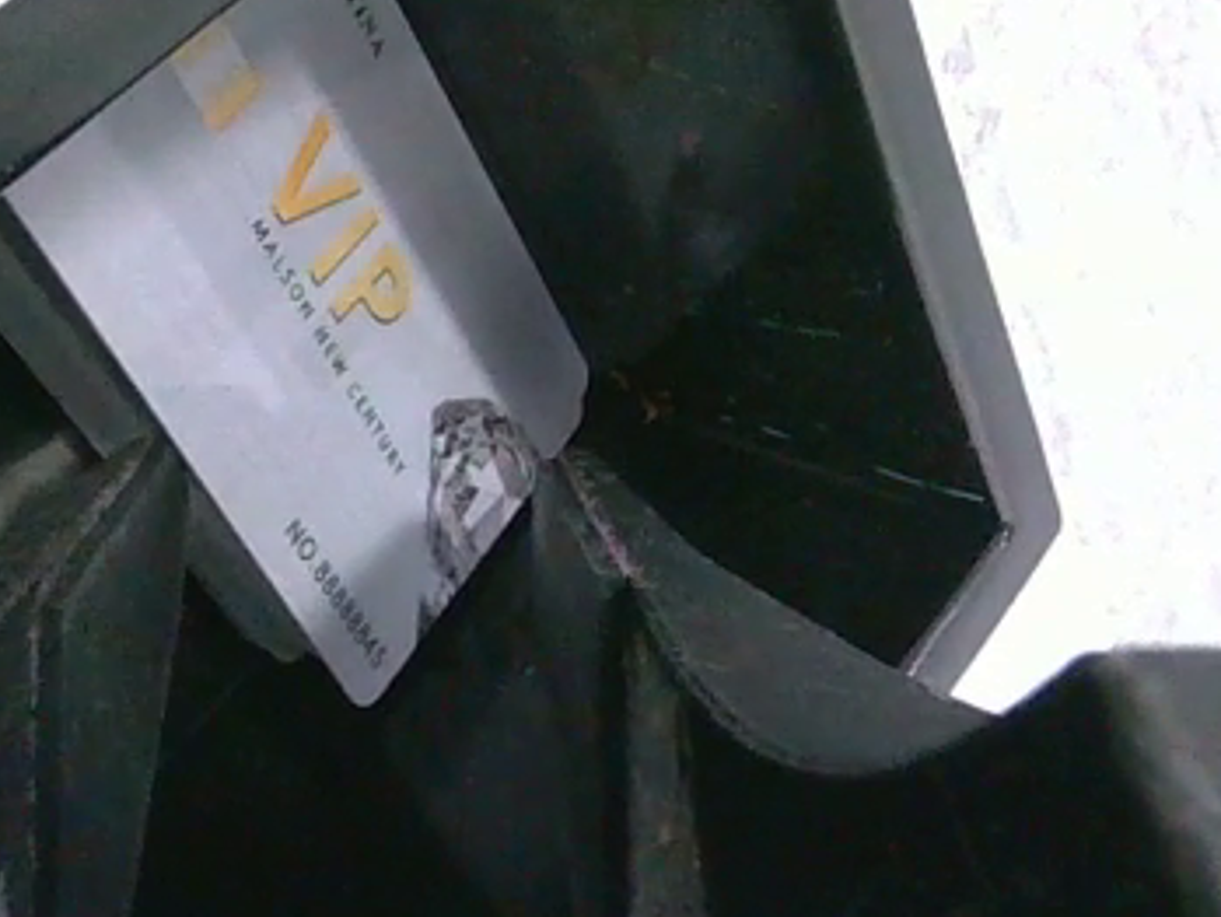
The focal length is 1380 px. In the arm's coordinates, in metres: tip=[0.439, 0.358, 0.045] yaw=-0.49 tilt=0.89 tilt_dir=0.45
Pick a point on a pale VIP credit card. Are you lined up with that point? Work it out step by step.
Pale VIP credit card: pixel (281, 232)
Where the gripper would land, going straight down: (296, 418)
Offset right in the image ≈ -0.002 m
Offset up in the image ≈ 0.023 m
Image right, in the arm's axes = (cos(yaw), sin(yaw)) = (cos(-0.49), sin(-0.49)) = (0.882, -0.471)
Image up, in the arm's axes = (-sin(yaw), cos(yaw)) = (0.471, 0.882)
Move = offset right · image right + offset up · image up = -0.002 · (0.882, -0.471) + 0.023 · (0.471, 0.882) = (0.009, 0.021) m
New position = tip + move = (0.439, 0.358) + (0.009, 0.021) = (0.448, 0.379) m
Length of the move = √(0.009² + 0.021²) = 0.023 m
Lined up (within 0.02 m)? 0.023 ≥ 0.02, so no
